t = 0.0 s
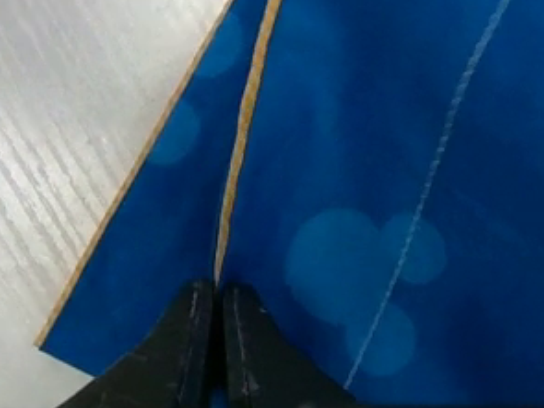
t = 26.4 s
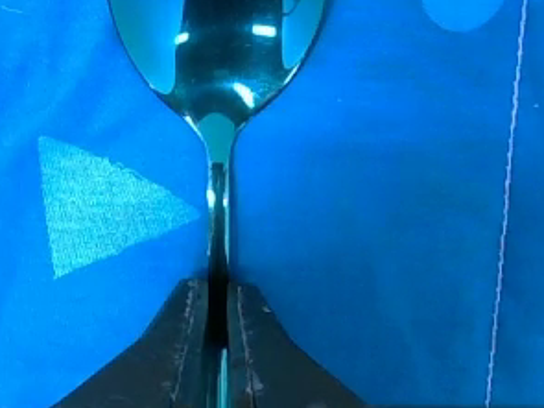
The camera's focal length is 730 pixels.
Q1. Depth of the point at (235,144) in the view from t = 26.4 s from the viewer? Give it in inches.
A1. 5.5 inches.

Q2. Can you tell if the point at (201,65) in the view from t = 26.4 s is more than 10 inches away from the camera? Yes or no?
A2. No.

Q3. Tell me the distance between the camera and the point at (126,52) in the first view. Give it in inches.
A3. 6.2 inches.

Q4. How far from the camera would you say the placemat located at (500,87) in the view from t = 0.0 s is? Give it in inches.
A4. 5.6 inches.

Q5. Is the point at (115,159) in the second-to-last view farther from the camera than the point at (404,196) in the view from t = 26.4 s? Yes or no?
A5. Yes.

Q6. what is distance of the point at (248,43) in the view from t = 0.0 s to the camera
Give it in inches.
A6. 6.1 inches.

